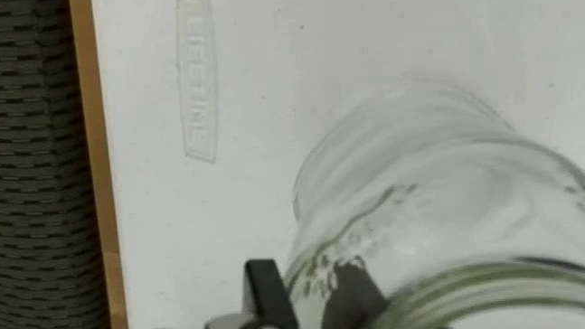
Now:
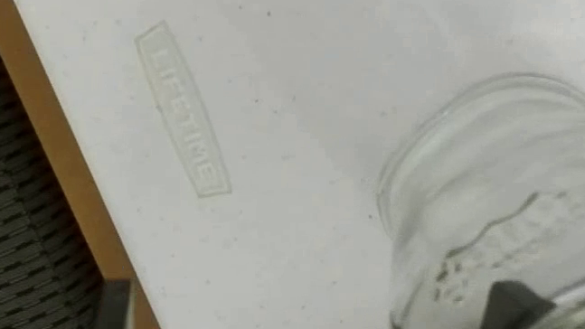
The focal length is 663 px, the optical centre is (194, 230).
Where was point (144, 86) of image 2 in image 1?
[171, 42]
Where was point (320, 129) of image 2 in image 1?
[307, 145]
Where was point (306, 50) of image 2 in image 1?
[320, 73]
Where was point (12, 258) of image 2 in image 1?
[20, 120]
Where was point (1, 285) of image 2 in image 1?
[4, 139]
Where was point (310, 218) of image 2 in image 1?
[271, 212]
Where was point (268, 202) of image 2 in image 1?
[241, 185]
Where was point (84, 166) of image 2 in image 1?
[100, 82]
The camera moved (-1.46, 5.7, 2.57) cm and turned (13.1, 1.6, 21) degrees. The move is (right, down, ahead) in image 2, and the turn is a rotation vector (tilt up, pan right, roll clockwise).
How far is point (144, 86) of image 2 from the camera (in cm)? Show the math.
Same point in image 1: (171, 42)
Lens distortion: small
Corrected for the turn = (171, 42) rotated by (-13.1, -1.6, -21) degrees = (117, 218)
Parallax in y = 218 - 86 = 132 px
Pixels from centre = 218 - 230 = -12 px
Depth = (focal length · move down - pixels from centre · move ahead) / parallax = (663 · 5.7 - (-12) · 2.57) / 132 = (3779.1 - (-30.84)) / 132 = 3809.94 / 132 = 28.9 cm
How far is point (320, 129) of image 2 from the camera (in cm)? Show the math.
Same point in image 1: (307, 145)
Lens distortion: small
Corrected for the turn = (307, 145) rotated by (-13.1, -1.6, -21) degrees = (277, 263)
Parallax in y = 263 - 129 = 134 px
Pixels from centre = 263 - 230 = 33 px
Depth = (focal length · move down - pixels from centre · move ahead) / parallax = (663 · 5.7 - 33 · 2.57) / 134 = (3779.1 - 84.81) / 134 = 3694.29 / 134 = 27.6 cm
